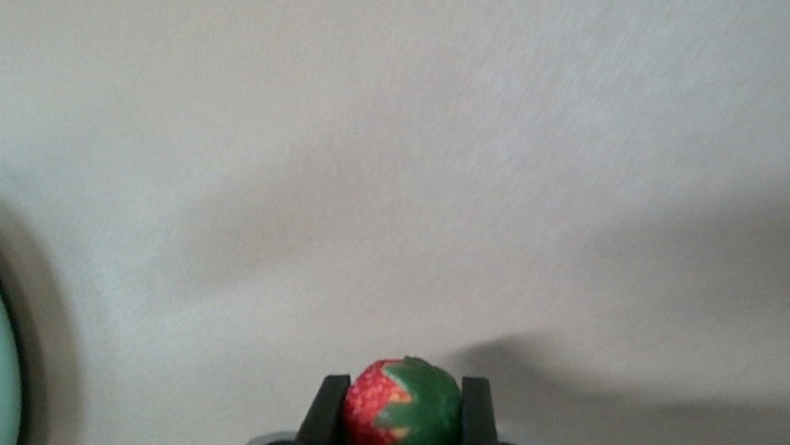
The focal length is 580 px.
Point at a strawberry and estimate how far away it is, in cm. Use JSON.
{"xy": [402, 404], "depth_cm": 12.9}
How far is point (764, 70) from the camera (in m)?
0.139
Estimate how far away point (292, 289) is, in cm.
22.0
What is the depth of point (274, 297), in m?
0.225
